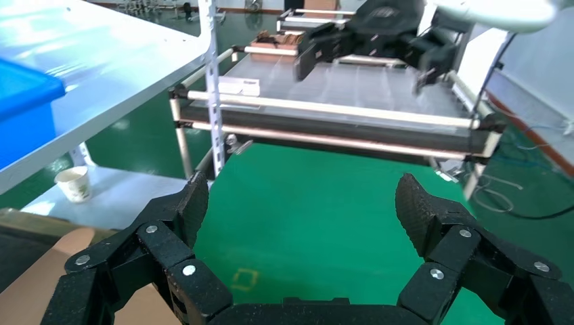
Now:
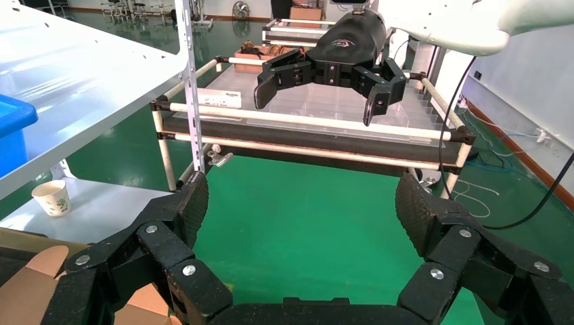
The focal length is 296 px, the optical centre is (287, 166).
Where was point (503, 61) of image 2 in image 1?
[528, 49]
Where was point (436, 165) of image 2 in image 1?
[461, 155]
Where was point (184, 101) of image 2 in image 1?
[203, 88]
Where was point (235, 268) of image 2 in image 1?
[259, 255]
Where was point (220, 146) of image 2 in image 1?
[236, 136]
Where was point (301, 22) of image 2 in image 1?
[316, 11]
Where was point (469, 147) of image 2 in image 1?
[498, 136]
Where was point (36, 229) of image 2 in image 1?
[60, 214]
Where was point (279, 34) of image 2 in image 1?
[294, 25]
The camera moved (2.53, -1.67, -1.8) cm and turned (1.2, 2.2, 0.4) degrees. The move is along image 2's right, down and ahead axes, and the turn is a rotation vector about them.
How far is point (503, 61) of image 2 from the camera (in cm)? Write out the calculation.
In image 1: (528, 49)
Lens distortion: small
With the camera's turn undone = (528, 49) rotated by (-1.2, -2.2, -0.4) degrees = (507, 58)
Shift in x = 507 − 503 = 4 px, too small to triangulate
Estimated depth ≈ 273.7 cm
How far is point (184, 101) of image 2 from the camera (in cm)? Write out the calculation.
In image 1: (203, 88)
Lens distortion: small
With the camera's turn undone = (203, 88) rotated by (-1.2, -2.2, -0.4) degrees = (191, 94)
Shift in x = 191 − 184 = 7 px, too small to triangulate
Estimated depth ≈ 112.4 cm
